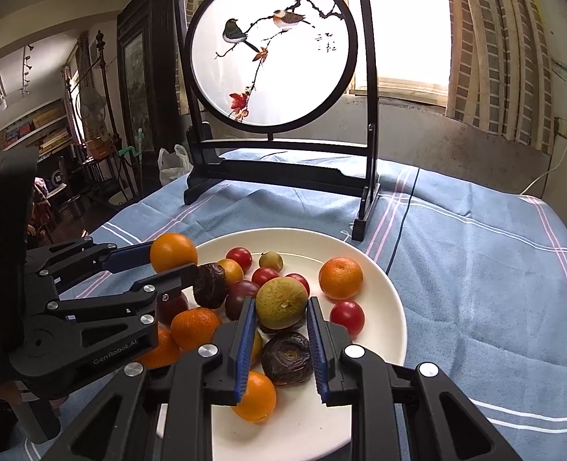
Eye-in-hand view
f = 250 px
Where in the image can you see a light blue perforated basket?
not found

Report the point-to-point distance between the dark wrinkled fruit seen at (x=286, y=358) and the spot at pixel (x=452, y=233). Answer in centimeters.
30.7 cm

Along the viewing direction, how far away is the spot at pixel (x=229, y=41) (centimeters)?
31.5 cm

Give a pixel on any cherry tomatoes, and its distance along the optical axis in centimeters.
(x=346, y=317), 19.0 cm

Does the gap between the lens and the spot at pixel (x=322, y=211) exceed 90 cm?
no

